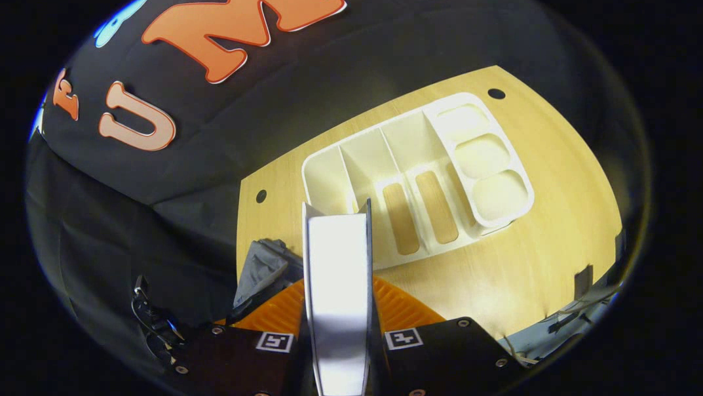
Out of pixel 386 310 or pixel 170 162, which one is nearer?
pixel 386 310

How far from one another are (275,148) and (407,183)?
433 mm

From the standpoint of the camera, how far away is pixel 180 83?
0.289m

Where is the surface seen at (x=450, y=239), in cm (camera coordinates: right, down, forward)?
(19.6, 9.3, 37.6)

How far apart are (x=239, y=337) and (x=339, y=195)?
16.46 inches

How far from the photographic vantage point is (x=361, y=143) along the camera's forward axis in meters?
0.355

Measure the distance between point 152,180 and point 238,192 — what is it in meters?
0.397

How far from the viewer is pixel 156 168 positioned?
0.511m

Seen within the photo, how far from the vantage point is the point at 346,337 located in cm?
10.2

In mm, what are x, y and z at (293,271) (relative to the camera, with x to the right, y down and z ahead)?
(-132, 196, 454)

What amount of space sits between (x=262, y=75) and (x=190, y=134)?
0.986 ft

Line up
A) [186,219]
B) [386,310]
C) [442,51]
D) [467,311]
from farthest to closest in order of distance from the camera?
[186,219]
[442,51]
[467,311]
[386,310]

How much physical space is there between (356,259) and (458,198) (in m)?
0.354

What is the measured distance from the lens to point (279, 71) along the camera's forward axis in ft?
1.199

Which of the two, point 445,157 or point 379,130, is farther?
point 445,157

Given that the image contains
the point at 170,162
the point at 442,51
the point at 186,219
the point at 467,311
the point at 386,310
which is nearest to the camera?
the point at 386,310

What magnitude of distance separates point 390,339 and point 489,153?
0.309 meters

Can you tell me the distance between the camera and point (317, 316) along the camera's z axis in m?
0.104

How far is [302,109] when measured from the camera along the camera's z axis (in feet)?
1.647

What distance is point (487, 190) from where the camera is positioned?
254 mm

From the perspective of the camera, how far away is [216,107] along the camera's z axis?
40.3 centimetres

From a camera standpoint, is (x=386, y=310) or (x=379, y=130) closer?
(x=386, y=310)

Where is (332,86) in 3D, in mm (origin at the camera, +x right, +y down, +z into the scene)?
(-41, -310, 451)
